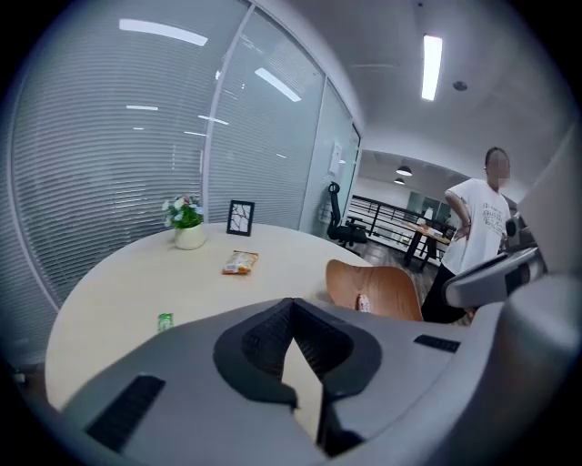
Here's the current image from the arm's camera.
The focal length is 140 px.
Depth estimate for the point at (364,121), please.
2.25 m
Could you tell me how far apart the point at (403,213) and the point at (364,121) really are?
2.24 m
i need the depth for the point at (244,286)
0.32 m
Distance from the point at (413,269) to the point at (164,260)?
3.18 m
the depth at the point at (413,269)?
1.99 m
